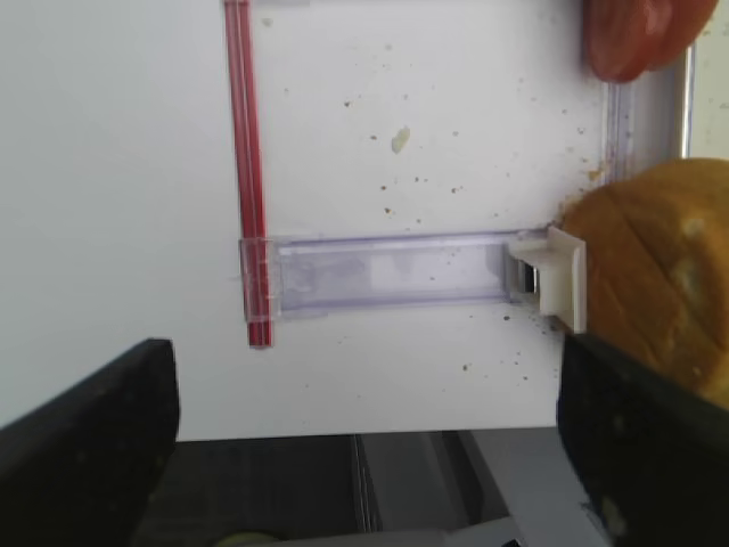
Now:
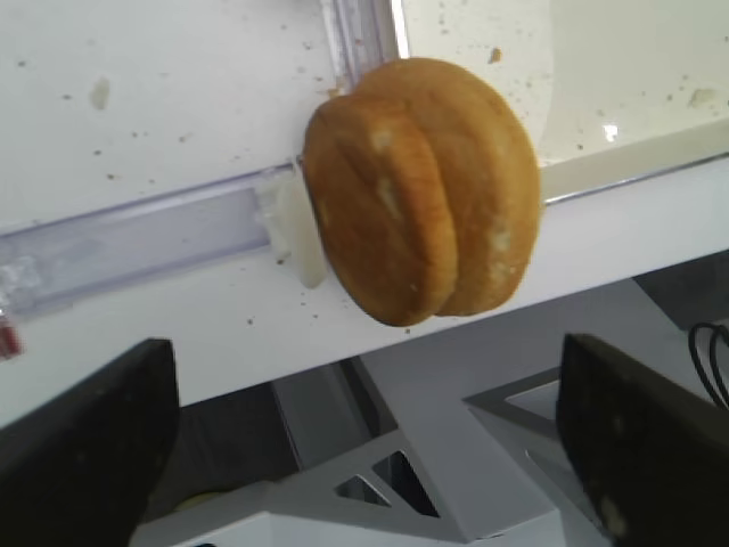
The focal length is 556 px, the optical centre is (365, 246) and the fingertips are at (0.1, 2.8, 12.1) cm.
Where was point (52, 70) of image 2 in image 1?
[369, 113]
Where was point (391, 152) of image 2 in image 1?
[705, 239]
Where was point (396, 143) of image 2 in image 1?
[712, 231]
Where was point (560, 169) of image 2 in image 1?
out of view
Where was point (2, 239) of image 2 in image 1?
[292, 245]
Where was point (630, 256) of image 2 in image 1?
out of view
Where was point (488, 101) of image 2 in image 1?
out of view
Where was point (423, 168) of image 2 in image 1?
out of view
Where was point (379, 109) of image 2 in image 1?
[688, 198]
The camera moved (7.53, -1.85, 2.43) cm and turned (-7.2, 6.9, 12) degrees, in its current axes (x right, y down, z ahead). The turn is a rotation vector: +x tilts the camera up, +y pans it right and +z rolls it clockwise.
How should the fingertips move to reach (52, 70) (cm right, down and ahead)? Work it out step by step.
Same point in image 1: (369, 113)
Lens distortion: small
Corrected for the turn = (369, 113) rotated by (7.2, -6.9, -12) degrees = (264, 45)
Parallax in x = 264 - 52 = 212 px
Pixels from centre = 264 - 365 = -101 px
Depth = (focal length * move right - pixels from centre * move ahead) / parallax = (556 * 7.53 - (-101) * 2.43) / 212 = (4186.68 - (-245.43)) / 212 = 4432.11 / 212 = 20.9 cm
Right of the camera: about -11.6 cm
Down from the camera: about -6.6 cm
Offset = (right, down, depth) - fingertips = (-11.6, -6.6, 20.9) - (0.1, 2.8, 12.1) = (-11.7, -9.4, 8.8) cm
Between the fingers? no
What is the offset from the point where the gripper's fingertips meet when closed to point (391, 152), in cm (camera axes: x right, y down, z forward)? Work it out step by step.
Same point in image 1: (705, 239)
Lens distortion: small
Corrected for the turn = (705, 239) rotated by (7.2, -6.9, -12) degrees = (609, 111)
Parallax in x = 609 - 391 = 218 px
Pixels from centre = 609 - 365 = 244 px
Depth = (focal length * move right - pixels from centre * move ahead) / parallax = (556 * 7.53 - 244 * 2.43) / 218 = (4186.68 - 592.92) / 218 = 3593.76 / 218 = 16.5 cm
Right of the camera = (x - centre x) * depth / focal length = (391 - 365) * 16.5 / 556 = 0.8 cm
Down from the camera = (y - centre y) * depth / focal length = (152 - 246) * 16.5 / 556 = -2.8 cm
Offset = (right, down, depth) - fingertips = (0.8, -2.8, 16.5) - (0.1, 2.8, 12.1) = (0.7, -5.6, 4.4) cm
Between the fingers? no
